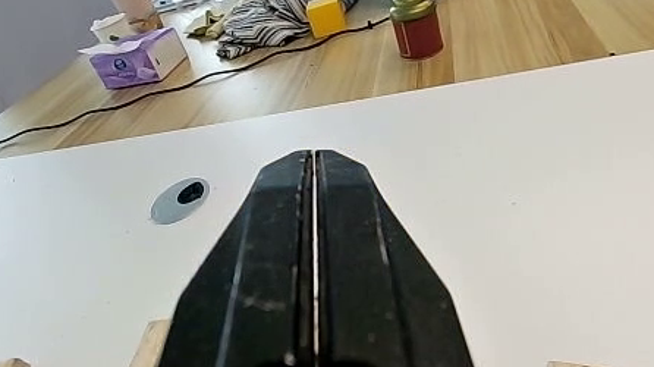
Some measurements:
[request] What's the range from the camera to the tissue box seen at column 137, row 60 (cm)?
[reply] 72.7 centimeters.
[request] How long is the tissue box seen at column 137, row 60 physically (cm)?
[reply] 15.1 centimeters.
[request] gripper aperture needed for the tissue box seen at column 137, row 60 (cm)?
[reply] 7.7 centimeters.
